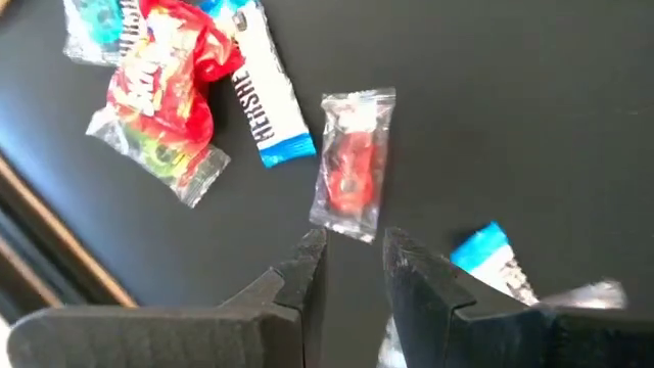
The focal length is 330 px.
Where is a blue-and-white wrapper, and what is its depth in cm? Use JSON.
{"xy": [264, 97], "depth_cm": 17.6}
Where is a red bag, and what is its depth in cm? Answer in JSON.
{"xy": [162, 87], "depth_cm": 17.5}
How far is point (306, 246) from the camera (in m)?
0.087
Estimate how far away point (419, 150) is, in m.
0.172
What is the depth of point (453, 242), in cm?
17.7
